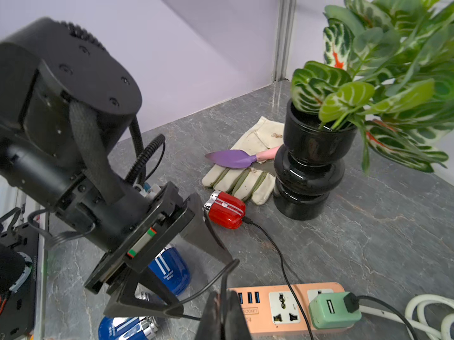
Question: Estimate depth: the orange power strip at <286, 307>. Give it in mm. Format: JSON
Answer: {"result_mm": 268}

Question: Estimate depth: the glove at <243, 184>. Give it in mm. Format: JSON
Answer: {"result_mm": 428}

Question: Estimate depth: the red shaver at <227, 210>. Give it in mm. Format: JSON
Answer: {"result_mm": 363}

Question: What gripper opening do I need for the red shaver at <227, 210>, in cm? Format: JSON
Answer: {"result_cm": 6.7}

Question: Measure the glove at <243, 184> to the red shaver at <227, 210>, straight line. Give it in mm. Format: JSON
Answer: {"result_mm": 85}

